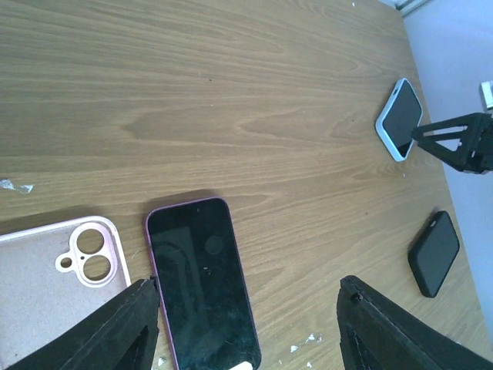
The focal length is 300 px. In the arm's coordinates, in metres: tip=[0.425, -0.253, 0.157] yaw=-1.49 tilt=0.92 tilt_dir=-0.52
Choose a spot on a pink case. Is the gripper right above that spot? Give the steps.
Pink case: pixel (47, 296)
Where the gripper would land: (126, 284)
Error right in the image ~ -0.046 m
Error up in the image ~ -0.006 m
Image right, in the arm's axes = (cos(yaw), sin(yaw)) = (cos(-1.49), sin(-1.49)) = (0.081, -0.997)
Image up, in the arm's axes = (-sin(yaw), cos(yaw)) = (0.997, 0.081)
Move = error right * image right + error up * image up = -0.046 * (0.081, -0.997) + (-0.006) * (0.997, 0.081) = (-0.010, 0.045) m
Target = tip + move = (0.425, -0.253) + (-0.010, 0.045) = (0.415, -0.208) m
Length of the move = sqrt((-0.010)**2 + 0.045**2) = 0.046 m
Lined up (within 0.02 m)? 0.046 >= 0.02, so no
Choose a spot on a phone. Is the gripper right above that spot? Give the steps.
Phone: pixel (190, 235)
Where the gripper would land: (126, 284)
Error right in the image ~ 0.042 m
Error up in the image ~ 0.034 m
Image right, in the arm's axes = (cos(yaw), sin(yaw)) = (cos(-1.49), sin(-1.49)) = (0.081, -0.997)
Image up, in the arm's axes = (-sin(yaw), cos(yaw)) = (0.997, 0.081)
Move = error right * image right + error up * image up = 0.042 * (0.081, -0.997) + 0.034 * (0.997, 0.081) = (0.037, -0.039) m
Target = tip + move = (0.425, -0.253) + (0.037, -0.039) = (0.462, -0.292) m
Length of the move = sqrt(0.037**2 + (-0.039)**2) = 0.054 m
Lined up (within 0.02 m)? 0.054 >= 0.02, so no
